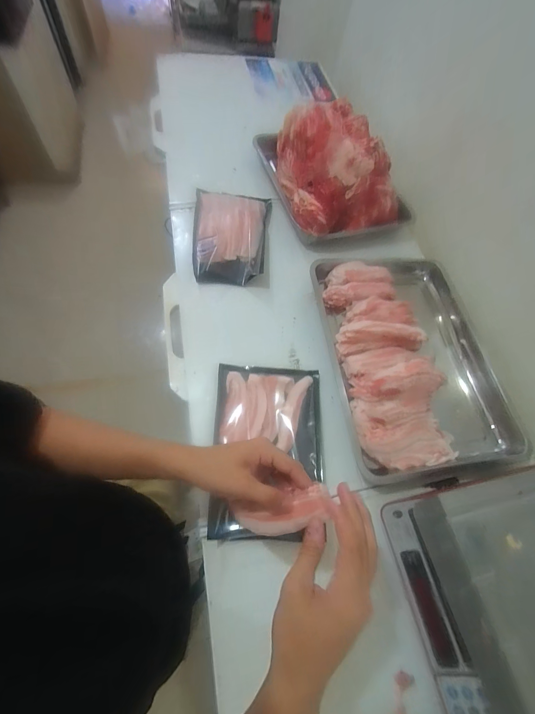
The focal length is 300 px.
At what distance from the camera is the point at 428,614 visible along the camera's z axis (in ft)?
1.392

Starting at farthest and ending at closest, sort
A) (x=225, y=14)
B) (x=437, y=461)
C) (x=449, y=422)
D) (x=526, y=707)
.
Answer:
(x=225, y=14) > (x=449, y=422) > (x=437, y=461) > (x=526, y=707)

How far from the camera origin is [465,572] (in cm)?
40.2

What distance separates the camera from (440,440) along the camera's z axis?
0.572 m

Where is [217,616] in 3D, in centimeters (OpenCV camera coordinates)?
(-7.3, 38.2, 44.2)

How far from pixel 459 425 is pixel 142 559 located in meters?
0.612

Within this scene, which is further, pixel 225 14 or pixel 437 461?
pixel 225 14

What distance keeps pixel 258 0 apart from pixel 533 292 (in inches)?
76.46

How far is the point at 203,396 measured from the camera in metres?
0.609

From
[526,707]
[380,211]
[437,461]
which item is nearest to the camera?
[526,707]

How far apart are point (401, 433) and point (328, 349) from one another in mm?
216

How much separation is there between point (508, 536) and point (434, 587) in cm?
12.8

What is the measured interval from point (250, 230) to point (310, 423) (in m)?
0.484

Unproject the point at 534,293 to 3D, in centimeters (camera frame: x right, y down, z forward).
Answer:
(65.1, -15.6, 73.1)

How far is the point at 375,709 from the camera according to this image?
41.0 cm

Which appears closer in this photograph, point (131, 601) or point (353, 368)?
point (131, 601)

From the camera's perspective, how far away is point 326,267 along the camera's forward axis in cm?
71.2

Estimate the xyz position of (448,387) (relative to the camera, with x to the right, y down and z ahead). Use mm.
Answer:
(385, 65, 636)

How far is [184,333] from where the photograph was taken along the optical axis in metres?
0.669

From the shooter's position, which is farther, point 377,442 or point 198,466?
point 377,442

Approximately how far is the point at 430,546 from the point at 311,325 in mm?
442

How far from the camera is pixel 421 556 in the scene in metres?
0.444

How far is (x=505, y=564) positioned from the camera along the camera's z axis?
0.408m
